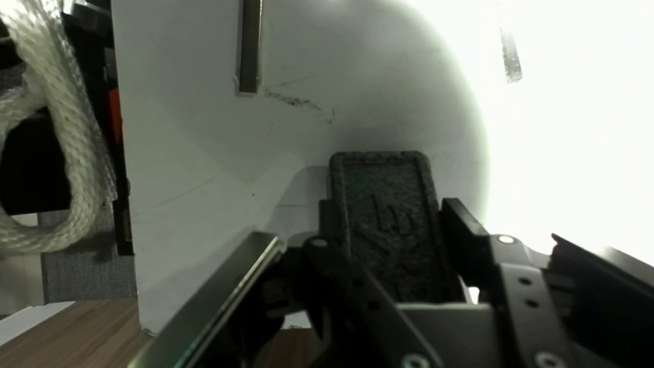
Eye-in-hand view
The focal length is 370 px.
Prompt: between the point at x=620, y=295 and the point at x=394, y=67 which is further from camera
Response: The point at x=394, y=67 lies farther out.

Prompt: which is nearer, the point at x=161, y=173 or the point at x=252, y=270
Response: It's the point at x=252, y=270.

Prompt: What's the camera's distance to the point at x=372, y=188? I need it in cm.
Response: Approximately 16.8 centimetres.

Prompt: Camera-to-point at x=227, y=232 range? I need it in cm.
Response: I'd say 20.8 centimetres.

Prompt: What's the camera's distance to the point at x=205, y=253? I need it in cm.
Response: It's roughly 20.8 centimetres from the lens.

